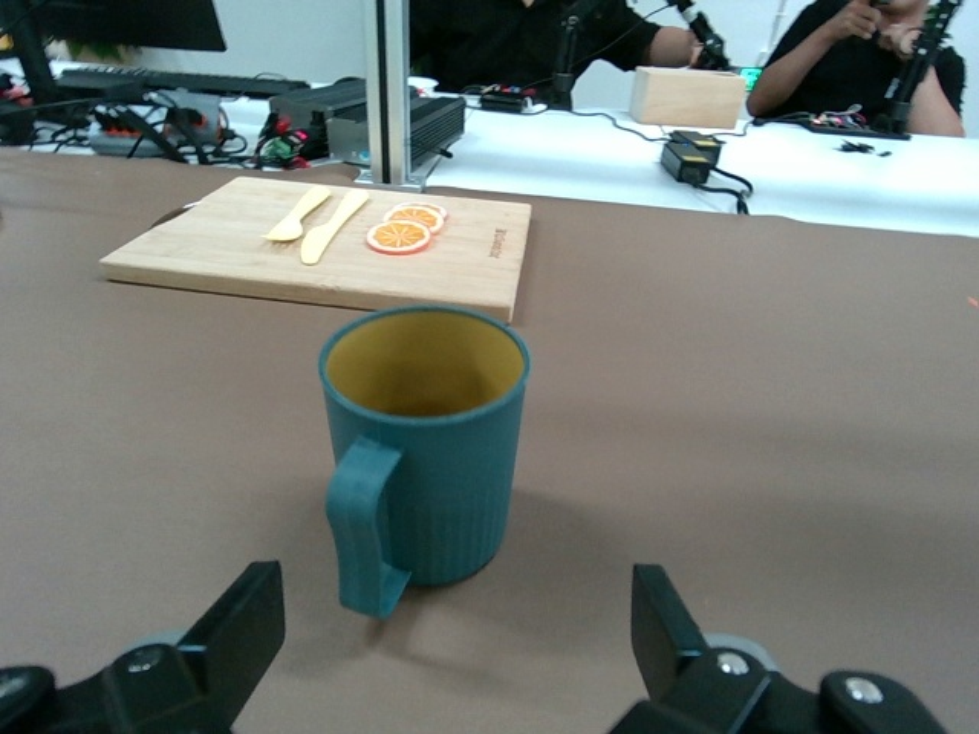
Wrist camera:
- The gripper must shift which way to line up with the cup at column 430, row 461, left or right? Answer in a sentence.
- With the gripper as reference, the cup at column 430, row 461 sits to the left.
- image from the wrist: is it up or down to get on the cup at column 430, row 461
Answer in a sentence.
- In image space, the end effector points at the cup at column 430, row 461 after moving up.
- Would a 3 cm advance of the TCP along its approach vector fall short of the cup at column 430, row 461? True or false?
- true
